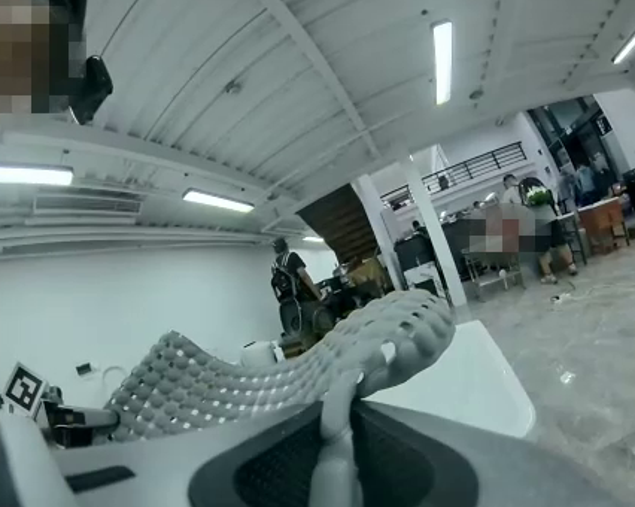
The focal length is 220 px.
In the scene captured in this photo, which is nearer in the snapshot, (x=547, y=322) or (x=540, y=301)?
(x=547, y=322)

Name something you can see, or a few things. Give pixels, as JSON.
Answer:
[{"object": "mat", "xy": [209, 389]}]

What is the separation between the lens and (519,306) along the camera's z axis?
1964mm

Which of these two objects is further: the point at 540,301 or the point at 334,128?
the point at 334,128

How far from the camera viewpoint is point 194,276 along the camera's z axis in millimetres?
3809

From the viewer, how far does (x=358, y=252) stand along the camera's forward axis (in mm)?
5646

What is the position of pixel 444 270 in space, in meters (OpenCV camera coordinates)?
(1.929, 0.216, 3.100)

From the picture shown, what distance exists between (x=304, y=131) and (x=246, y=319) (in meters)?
3.52

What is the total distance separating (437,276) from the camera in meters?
2.80

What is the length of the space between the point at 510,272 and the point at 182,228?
5189 mm

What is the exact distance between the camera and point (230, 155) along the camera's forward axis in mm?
2794

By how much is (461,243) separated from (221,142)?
12.129 ft

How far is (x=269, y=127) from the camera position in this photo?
2.57 m

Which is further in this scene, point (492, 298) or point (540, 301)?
point (492, 298)

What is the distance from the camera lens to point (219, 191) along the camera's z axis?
3439mm

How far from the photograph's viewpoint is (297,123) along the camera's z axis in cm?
265.7

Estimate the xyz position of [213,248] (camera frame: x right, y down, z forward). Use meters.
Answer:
(-2.072, -0.143, 4.389)

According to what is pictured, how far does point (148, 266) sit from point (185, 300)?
32.22 inches
